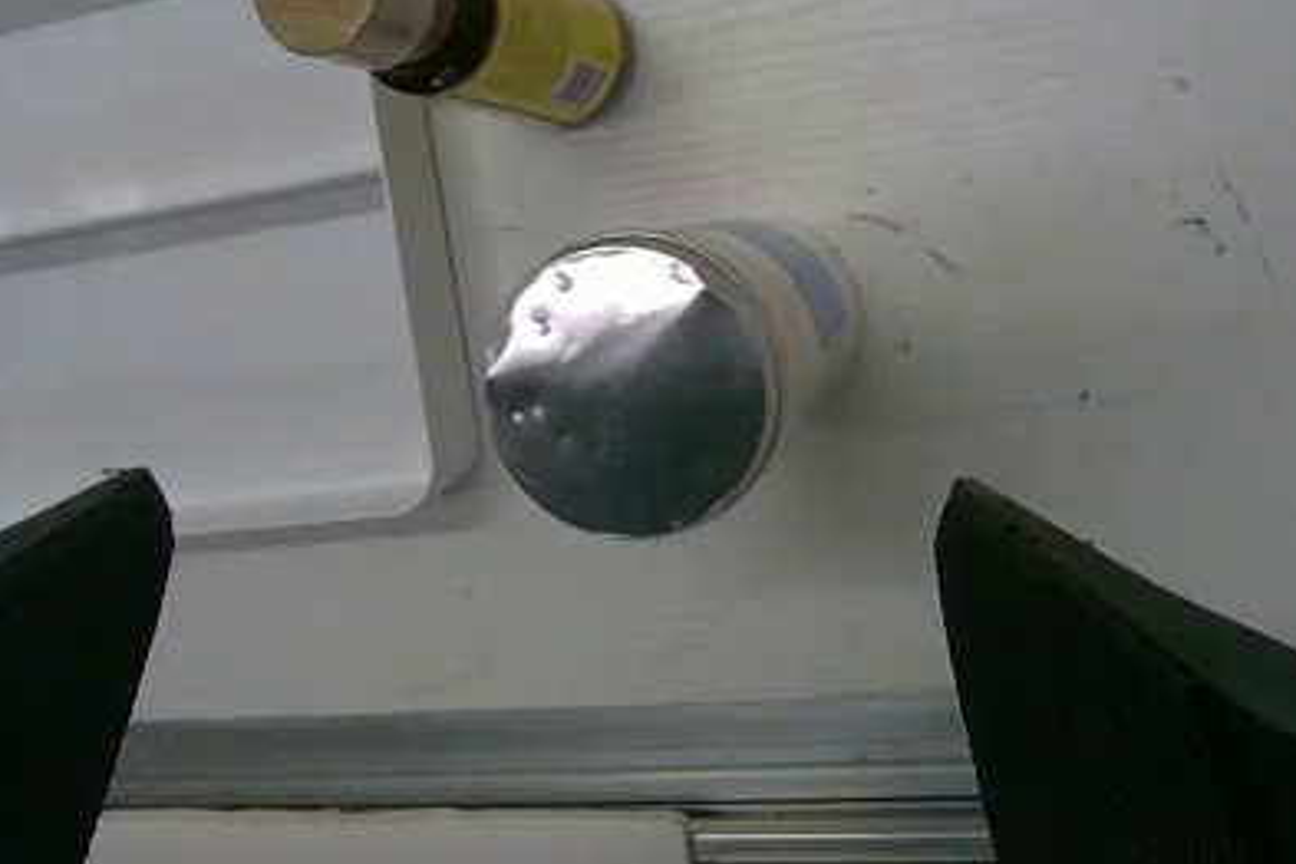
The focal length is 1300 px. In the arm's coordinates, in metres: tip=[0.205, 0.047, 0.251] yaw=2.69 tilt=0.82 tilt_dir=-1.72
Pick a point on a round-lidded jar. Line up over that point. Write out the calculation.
Round-lidded jar: pixel (657, 361)
Going straight down, the gripper lands at: (719, 396)
Offset right in the image: about -0.012 m
Offset up in the image: about 0.006 m
Image right, in the arm's axes = (cos(yaw), sin(yaw)) = (cos(2.69), sin(2.69)) = (-0.900, 0.436)
Image up, in the arm's axes = (-sin(yaw), cos(yaw)) = (-0.436, -0.900)
Move = offset right * image right + offset up * image up = -0.012 * (-0.900, 0.436) + 0.006 * (-0.436, -0.900) = (0.008, -0.011) m
Target = tip + move = (0.205, 0.047) + (0.008, -0.011) = (0.213, 0.036) m
Length of the move = sqrt(0.008^2 + (-0.011)^2) = 0.014 m
Lined up already (within 0.02 m)? 0.014 < 0.02, so yes
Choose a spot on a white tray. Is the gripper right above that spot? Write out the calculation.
White tray: pixel (34, 235)
Going straight down, the gripper lands at: (719, 396)
Offset right in the image: about -0.273 m
Offset up in the image: about 0.022 m
Image right, in the arm's axes = (cos(yaw), sin(yaw)) = (cos(2.69), sin(2.69)) = (-0.900, 0.436)
Image up, in the arm's axes = (-sin(yaw), cos(yaw)) = (-0.436, -0.900)
Move = offset right * image right + offset up * image up = -0.273 * (-0.900, 0.436) + 0.022 * (-0.436, -0.900) = (0.236, -0.139) m
Target = tip + move = (0.205, 0.047) + (0.236, -0.139) = (0.441, -0.092) m
Length of the move = sqrt(0.236^2 + (-0.139)^2) = 0.274 m
Lined up (within 0.02 m)? 0.274 >= 0.02, so no
